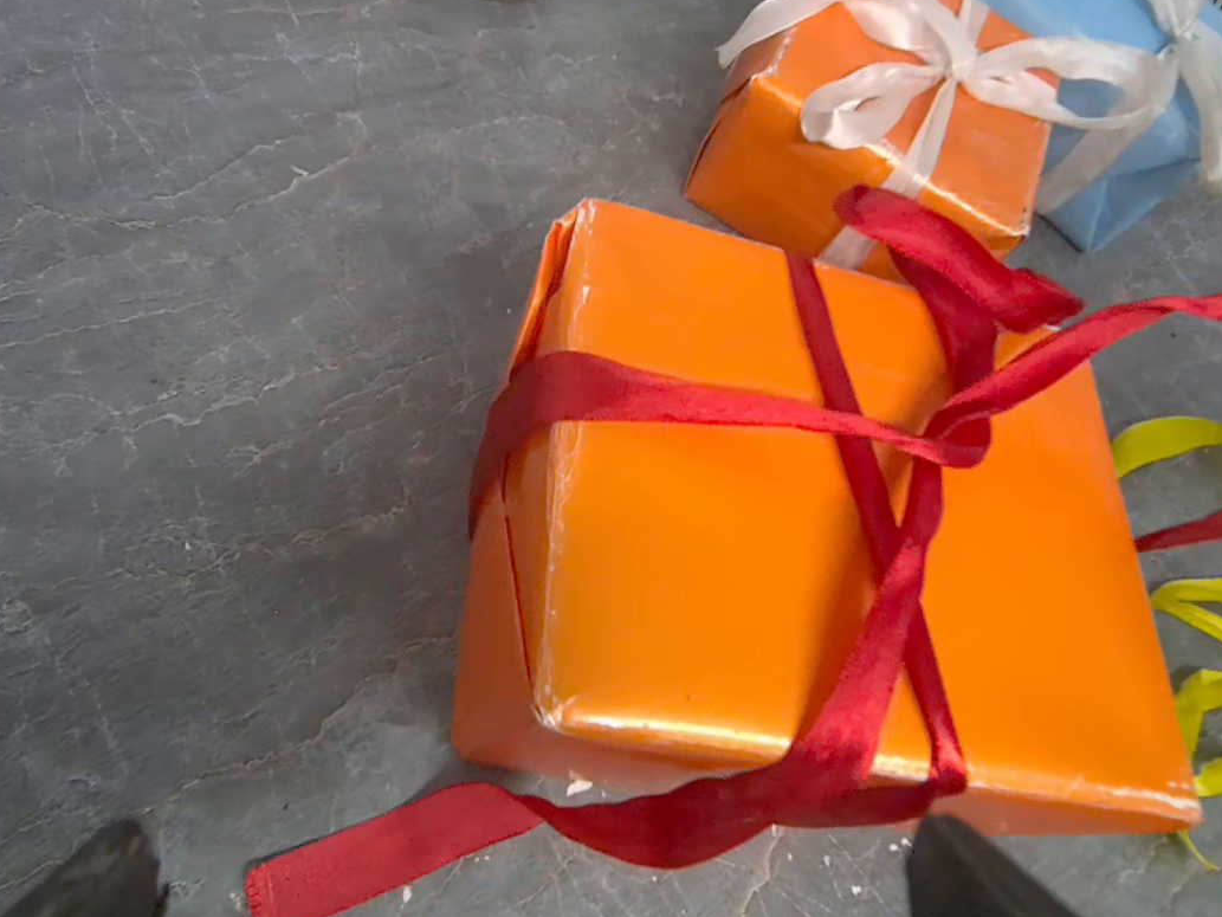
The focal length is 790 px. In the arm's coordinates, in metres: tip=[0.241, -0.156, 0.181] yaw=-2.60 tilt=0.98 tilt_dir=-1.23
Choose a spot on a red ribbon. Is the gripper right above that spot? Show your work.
Red ribbon: pixel (693, 404)
Going straight down, the gripper lands at: (367, 847)
Offset right in the image ≈ 0.062 m
Offset up in the image ≈ 0.093 m
Image right, in the arm's axes = (cos(yaw), sin(yaw)) = (cos(-2.60), sin(-2.60)) = (-0.857, -0.516)
Image up, in the arm's axes = (-sin(yaw), cos(yaw)) = (0.516, -0.857)
Move = offset right × image right + offset up × image up = 0.062 × (-0.857, -0.516) + 0.093 × (0.516, -0.857) = (-0.005, -0.112) m
Target = tip + move = (0.241, -0.156) + (-0.005, -0.112) = (0.236, -0.268) m
Distance to move = √((-0.005)² + (-0.112)²) = 0.112 m
Lined up (within 0.02 m)? 0.112 ≥ 0.02, so no
